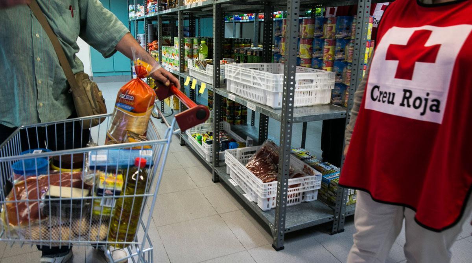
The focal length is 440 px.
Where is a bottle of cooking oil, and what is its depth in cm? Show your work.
Location: (125, 207)
Opposite edges: (116, 247), (142, 158)
Apparent span = √((142 − 116)² + (247 − 158)²) = 93 px
Physical span ≈ 28.6 cm
Distance = focal length × physical span ÷ apparent span = 440 × 28.6 ÷ 93 = 135.3 cm
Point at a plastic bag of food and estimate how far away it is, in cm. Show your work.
Location: (133, 105)
Opposite edges: (120, 141), (147, 64)
Apparent span = √((147 − 120)² + (141 − 64)²) = 82 px
Physical span ≈ 27.3 cm
Distance = focal length × physical span ÷ apparent span = 440 × 27.3 ÷ 82 = 146.5 cm
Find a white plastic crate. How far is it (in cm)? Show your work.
Location: (273, 84)
Opposite edges: (225, 77), (332, 88)
Apparent span = √((332 − 225)² + (88 − 77)²) = 108 px
Physical span ≈ 57.2 cm
Distance = focal length × physical span ÷ apparent span = 440 × 57.2 ÷ 108 = 233.0 cm
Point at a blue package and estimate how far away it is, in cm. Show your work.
Location: (118, 157)
Opposite edges: (89, 159), (152, 156)
Apparent span = √((152 − 89)² + (159 − 156)²) = 63 px
Physical span ≈ 18.6 cm
Distance = focal length × physical span ÷ apparent span = 440 × 18.6 ÷ 63 = 129.9 cm
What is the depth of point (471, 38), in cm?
122.5
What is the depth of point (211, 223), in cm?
249.7
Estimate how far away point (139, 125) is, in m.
1.464
